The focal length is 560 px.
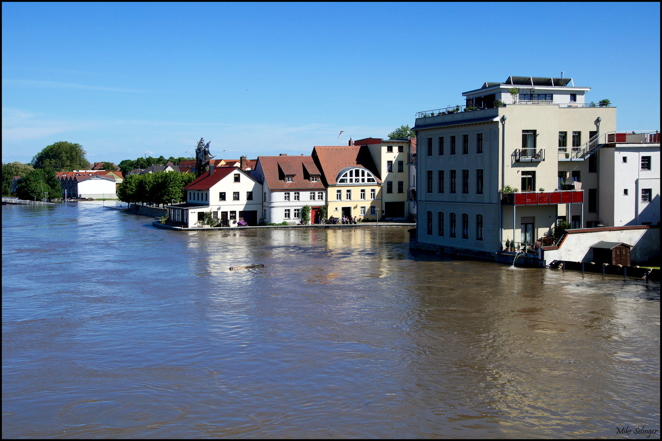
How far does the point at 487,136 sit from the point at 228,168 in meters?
38.3

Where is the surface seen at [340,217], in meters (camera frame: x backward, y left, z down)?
(-68.94, -1.18, -0.43)

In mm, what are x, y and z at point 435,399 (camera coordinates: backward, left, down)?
(-15211, -2845, 4864)

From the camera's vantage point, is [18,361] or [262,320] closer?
[18,361]

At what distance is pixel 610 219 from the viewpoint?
1539 inches

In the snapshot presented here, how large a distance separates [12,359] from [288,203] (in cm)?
4949

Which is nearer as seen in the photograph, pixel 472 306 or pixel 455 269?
pixel 472 306

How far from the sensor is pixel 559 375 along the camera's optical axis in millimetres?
16609

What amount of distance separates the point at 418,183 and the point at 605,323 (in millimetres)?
27045

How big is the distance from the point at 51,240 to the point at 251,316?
3826cm

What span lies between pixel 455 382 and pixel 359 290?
13.2m

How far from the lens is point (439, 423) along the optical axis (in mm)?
13844

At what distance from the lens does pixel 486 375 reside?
16781 millimetres

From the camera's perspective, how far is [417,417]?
1417 cm

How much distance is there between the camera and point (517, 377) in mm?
16594

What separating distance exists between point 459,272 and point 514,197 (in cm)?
662

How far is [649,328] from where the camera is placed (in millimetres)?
21375

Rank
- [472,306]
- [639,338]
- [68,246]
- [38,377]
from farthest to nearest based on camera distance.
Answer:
[68,246] > [472,306] > [639,338] > [38,377]

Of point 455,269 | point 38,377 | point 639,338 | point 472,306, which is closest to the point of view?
point 38,377

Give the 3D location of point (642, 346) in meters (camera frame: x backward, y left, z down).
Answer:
(-19.20, -10.68, 4.32)

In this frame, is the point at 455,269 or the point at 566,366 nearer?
the point at 566,366

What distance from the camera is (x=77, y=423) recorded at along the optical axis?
45.8ft

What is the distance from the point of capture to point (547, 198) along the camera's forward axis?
123 ft
